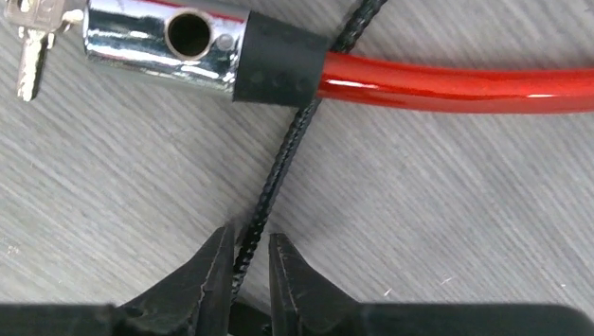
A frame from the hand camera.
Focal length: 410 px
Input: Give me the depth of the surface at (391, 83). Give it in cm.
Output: about 11.8 centimeters
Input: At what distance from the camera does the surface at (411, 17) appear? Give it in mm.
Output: about 125 millimeters
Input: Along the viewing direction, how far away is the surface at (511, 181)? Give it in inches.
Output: about 5.8 inches
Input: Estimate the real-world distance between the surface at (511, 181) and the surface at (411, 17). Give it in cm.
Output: about 6.7 centimeters
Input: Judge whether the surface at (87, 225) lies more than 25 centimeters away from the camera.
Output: no
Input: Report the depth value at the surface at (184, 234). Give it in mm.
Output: about 148 millimeters
